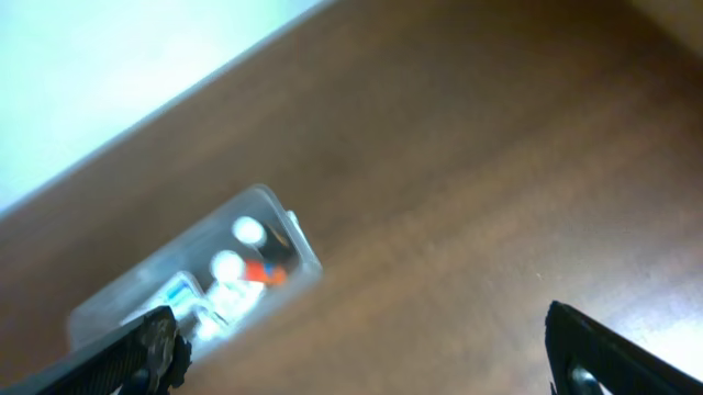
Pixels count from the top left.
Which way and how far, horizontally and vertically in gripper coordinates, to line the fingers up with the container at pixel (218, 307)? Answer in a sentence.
It's 17.9 cm left and 26.7 cm down in the gripper's frame.

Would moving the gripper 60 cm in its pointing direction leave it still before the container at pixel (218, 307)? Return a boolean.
False

